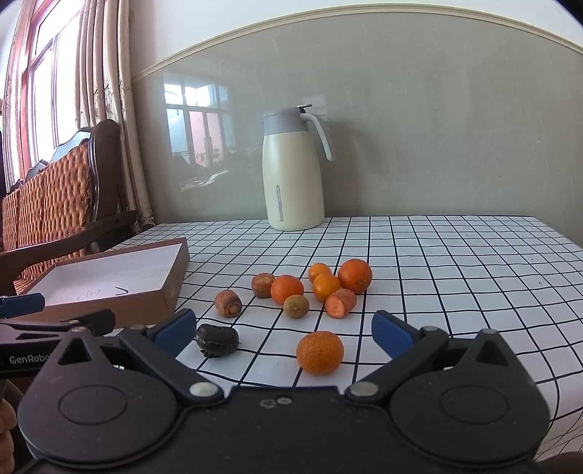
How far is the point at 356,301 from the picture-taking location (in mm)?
292

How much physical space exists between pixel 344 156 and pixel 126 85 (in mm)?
775

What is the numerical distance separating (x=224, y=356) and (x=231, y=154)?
616 millimetres

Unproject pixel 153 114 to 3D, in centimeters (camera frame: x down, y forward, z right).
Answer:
(-44.9, 76.1, -44.4)

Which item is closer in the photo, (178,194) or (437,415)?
(437,415)

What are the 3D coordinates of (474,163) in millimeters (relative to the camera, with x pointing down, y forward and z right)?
(-210, 533, 470)

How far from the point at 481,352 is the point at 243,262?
0.428 m

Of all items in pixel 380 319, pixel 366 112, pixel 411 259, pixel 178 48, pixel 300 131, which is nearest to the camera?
pixel 380 319

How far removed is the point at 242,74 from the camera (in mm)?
638

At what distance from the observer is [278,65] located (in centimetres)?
60.2

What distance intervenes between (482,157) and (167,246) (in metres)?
0.748

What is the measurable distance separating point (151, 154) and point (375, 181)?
0.726m

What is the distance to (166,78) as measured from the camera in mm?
704

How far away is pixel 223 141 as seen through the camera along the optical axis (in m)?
0.724

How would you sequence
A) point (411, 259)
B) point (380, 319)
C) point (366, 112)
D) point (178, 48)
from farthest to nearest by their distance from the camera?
point (178, 48), point (366, 112), point (411, 259), point (380, 319)

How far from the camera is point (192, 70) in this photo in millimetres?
672

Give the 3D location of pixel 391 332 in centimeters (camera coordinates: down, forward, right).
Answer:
(3.7, 10.8, 4.6)

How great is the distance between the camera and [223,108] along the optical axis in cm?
68.8

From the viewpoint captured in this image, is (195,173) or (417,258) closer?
(417,258)

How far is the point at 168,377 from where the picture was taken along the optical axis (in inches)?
2.32

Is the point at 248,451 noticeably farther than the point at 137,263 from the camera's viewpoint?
No

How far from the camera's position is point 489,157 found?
1.680 feet

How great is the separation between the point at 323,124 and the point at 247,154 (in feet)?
0.866
